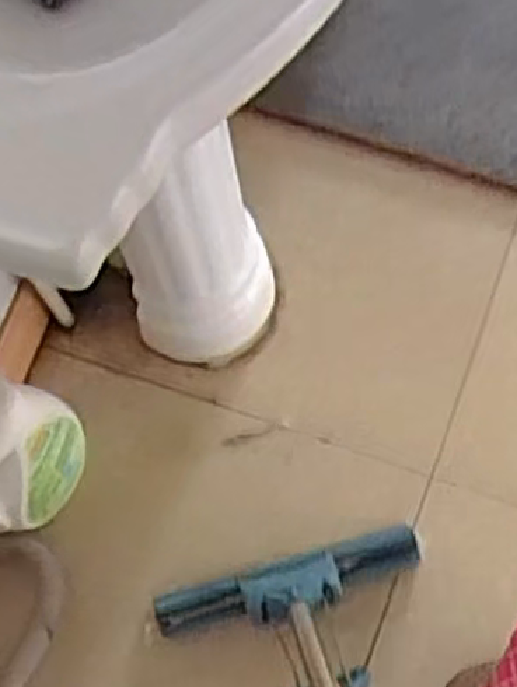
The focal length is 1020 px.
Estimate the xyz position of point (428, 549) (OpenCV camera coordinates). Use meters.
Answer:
(0.220, 0.266, 1.294)

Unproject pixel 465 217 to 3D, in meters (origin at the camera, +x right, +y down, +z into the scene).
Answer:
(0.295, -0.177, 1.467)

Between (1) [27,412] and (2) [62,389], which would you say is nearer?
(1) [27,412]

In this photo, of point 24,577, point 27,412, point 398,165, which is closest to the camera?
point 27,412

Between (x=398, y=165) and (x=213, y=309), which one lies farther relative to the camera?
(x=398, y=165)

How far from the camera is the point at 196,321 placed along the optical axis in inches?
51.66

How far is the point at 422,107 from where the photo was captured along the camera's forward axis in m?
1.56

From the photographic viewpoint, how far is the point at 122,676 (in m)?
1.24

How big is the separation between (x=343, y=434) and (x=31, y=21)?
0.76m

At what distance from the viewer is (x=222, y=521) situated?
4.339 feet

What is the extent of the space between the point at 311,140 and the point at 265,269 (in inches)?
9.02

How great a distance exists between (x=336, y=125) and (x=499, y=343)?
40.6 centimetres

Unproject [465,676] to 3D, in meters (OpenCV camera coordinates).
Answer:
(0.254, 0.407, 1.202)

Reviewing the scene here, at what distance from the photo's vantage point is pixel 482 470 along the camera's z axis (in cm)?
133.9

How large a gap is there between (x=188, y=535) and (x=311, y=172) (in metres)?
0.54

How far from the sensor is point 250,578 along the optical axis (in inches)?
47.14

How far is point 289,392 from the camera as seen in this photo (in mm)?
1409

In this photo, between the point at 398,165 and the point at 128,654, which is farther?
the point at 398,165

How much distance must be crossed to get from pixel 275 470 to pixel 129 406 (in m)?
0.21

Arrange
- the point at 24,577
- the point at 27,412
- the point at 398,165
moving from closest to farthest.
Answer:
1. the point at 27,412
2. the point at 24,577
3. the point at 398,165

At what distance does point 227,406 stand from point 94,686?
0.41 meters

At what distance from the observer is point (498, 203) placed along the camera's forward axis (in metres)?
1.47

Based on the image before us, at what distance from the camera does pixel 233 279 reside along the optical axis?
1304 millimetres
